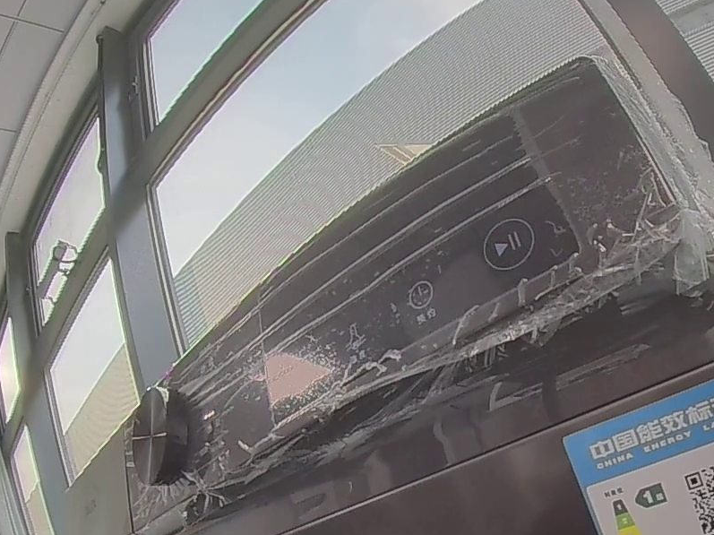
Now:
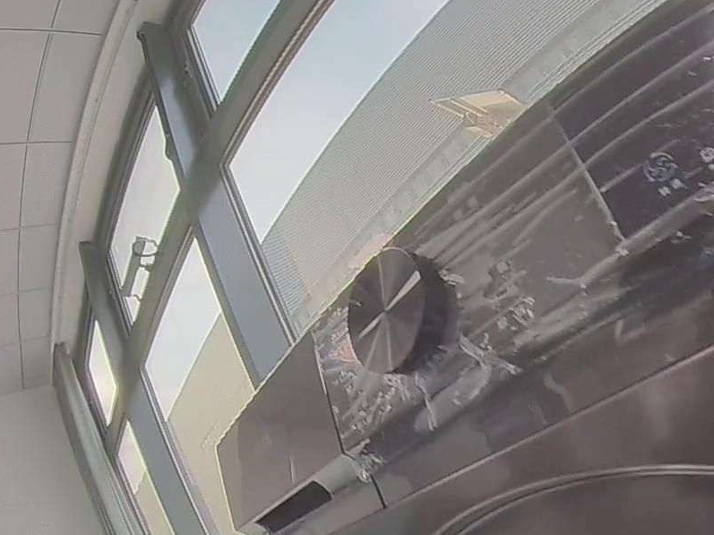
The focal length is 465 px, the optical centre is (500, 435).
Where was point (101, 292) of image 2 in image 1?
[19, 288]
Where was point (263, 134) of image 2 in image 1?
[192, 166]
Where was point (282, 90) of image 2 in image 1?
[216, 125]
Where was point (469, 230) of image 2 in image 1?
[206, 384]
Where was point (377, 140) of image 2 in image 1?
[290, 194]
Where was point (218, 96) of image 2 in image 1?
[157, 117]
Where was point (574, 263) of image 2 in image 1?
[251, 435]
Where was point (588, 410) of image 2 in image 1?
out of view
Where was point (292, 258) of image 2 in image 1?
[199, 294]
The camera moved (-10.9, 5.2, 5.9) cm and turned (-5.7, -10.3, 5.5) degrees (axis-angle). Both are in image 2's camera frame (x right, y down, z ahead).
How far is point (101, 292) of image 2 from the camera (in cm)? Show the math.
In image 1: (19, 288)
Lens distortion: too large to triangulate
Estimated depth ≈ 220.1 cm
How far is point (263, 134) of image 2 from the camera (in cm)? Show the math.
In image 1: (192, 166)
Lens distortion: too large to triangulate
Estimated depth ≈ 125.9 cm
